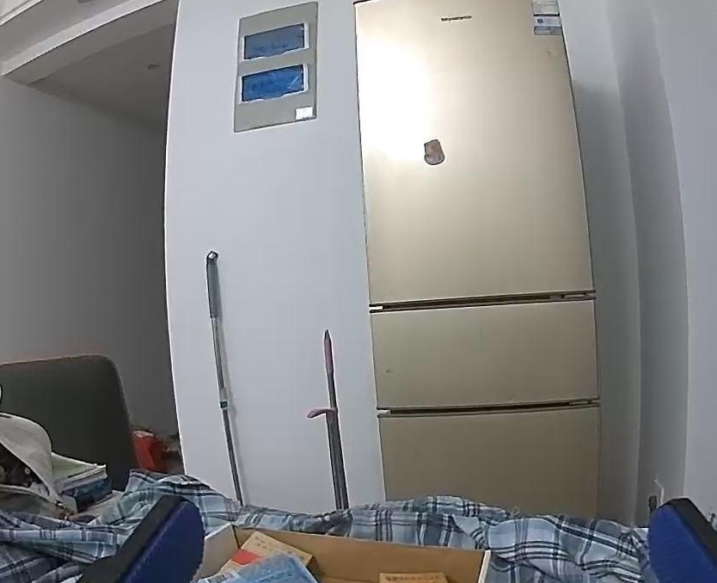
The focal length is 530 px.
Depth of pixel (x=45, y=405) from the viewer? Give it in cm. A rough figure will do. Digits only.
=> 92
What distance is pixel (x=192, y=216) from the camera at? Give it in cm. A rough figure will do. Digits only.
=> 198
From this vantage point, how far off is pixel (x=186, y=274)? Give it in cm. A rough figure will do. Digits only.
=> 198
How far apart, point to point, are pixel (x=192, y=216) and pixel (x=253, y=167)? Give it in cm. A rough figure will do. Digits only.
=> 31
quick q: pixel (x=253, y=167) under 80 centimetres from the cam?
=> no
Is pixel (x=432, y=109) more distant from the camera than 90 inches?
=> no
